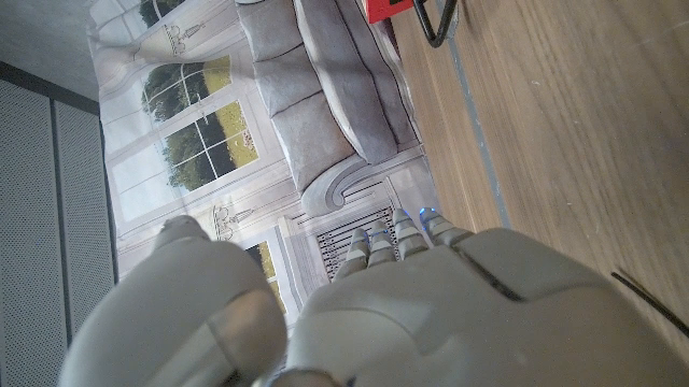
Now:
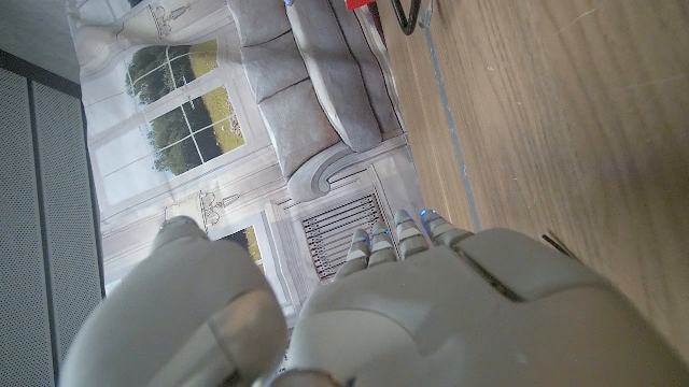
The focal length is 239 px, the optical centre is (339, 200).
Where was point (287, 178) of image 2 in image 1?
[301, 192]
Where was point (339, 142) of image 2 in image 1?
[353, 154]
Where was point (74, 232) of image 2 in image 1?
[91, 246]
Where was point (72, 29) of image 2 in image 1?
[92, 51]
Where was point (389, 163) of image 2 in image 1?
[405, 175]
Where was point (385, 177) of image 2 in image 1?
[402, 190]
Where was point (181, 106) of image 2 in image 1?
[195, 123]
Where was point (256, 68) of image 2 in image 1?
[269, 82]
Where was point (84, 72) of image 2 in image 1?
[103, 92]
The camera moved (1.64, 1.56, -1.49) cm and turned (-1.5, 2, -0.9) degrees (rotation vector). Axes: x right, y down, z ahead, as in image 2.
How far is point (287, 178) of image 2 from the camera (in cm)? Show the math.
In image 1: (301, 192)
Lens distortion: small
Without the rotation = (301, 192) rotated by (1.5, -2, 0.9) degrees = (293, 185)
Shift in y = 185 − 178 = 7 px, too small to triangulate
Depth by eye ≈ 58.5 cm
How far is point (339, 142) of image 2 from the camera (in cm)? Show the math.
In image 1: (353, 154)
Lens distortion: small
Without the rotation = (353, 154) rotated by (1.5, -2, 0.9) degrees = (345, 148)
Shift in x = 345 − 339 = 6 px, too small to triangulate
Depth by eye ≈ 57.8 cm
